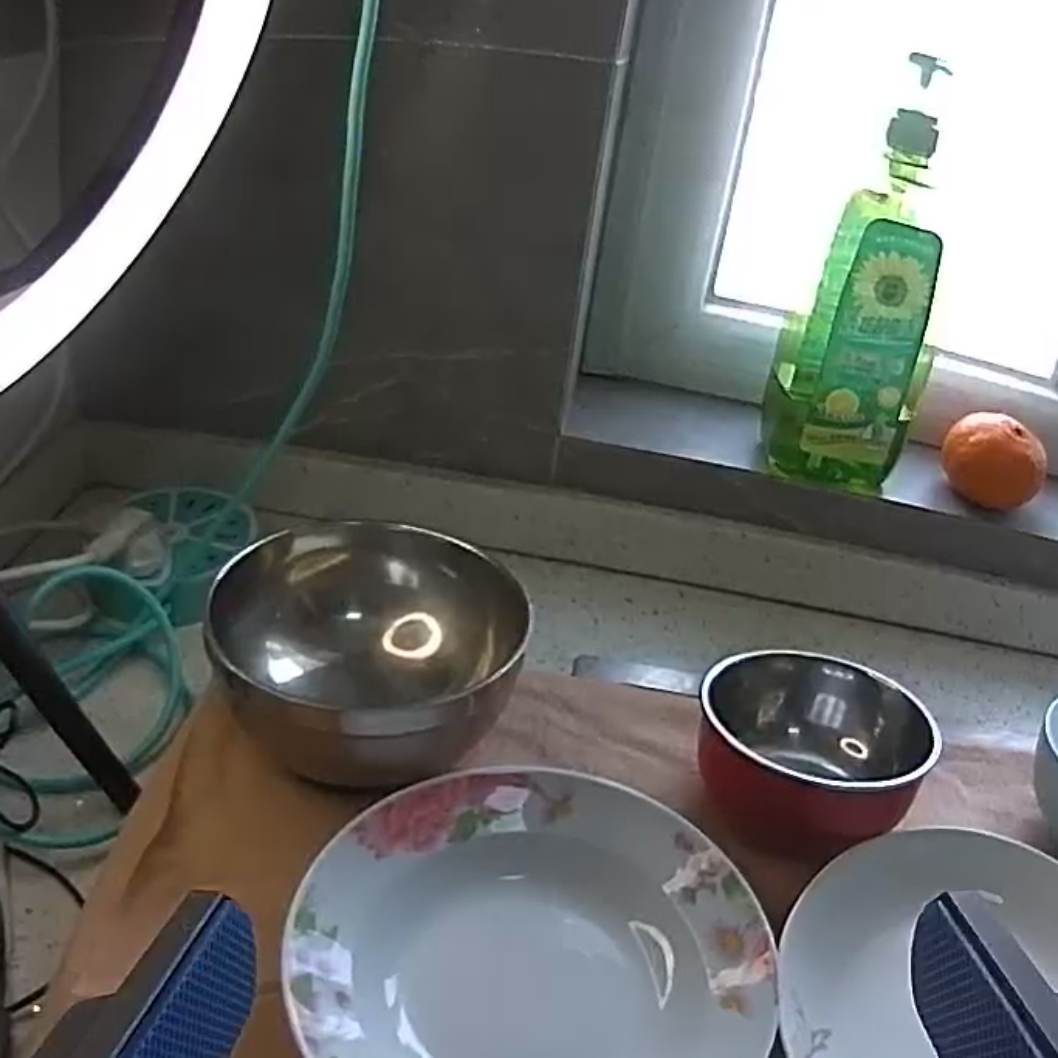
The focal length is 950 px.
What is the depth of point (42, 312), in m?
0.313
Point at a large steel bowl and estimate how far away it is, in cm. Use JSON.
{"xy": [366, 651], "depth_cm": 43.1}
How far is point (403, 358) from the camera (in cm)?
57.7
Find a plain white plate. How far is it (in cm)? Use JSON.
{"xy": [874, 976], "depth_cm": 36.7}
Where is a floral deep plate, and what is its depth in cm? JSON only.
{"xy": [529, 984], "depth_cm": 34.6}
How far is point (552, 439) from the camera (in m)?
0.601
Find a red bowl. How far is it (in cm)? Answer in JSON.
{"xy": [820, 744], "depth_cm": 45.0}
